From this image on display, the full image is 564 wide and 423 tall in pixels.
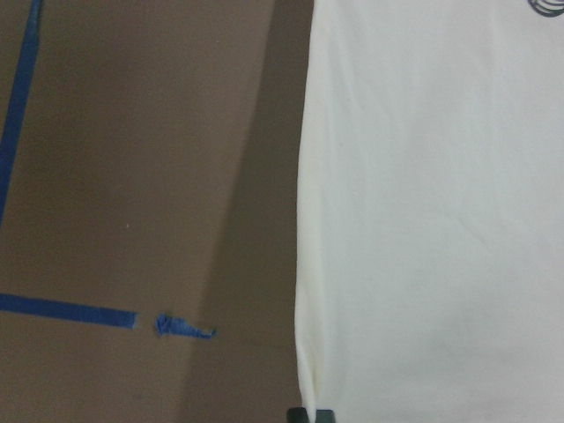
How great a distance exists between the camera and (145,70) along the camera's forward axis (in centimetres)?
25.1

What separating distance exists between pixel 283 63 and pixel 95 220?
5.88 inches

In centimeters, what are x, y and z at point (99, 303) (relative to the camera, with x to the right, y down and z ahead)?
(-10.8, 5.3, 24.1)

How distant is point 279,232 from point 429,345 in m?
0.115

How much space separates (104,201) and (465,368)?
24.2 cm

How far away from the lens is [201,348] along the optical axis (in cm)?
24.3

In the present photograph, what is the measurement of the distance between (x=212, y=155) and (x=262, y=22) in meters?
0.090

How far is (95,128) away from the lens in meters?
0.247

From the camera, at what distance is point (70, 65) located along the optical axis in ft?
0.814

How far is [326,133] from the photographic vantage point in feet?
0.835

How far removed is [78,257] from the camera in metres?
0.242

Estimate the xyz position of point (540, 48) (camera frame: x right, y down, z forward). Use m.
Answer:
(0.168, -0.108, 0.266)

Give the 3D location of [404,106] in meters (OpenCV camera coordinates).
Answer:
(0.077, -0.068, 0.259)

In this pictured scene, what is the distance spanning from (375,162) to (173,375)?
177 mm

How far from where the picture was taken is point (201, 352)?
9.55 inches

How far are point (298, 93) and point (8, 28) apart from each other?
0.181 m

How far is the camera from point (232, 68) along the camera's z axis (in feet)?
0.835

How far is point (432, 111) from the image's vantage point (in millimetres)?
260
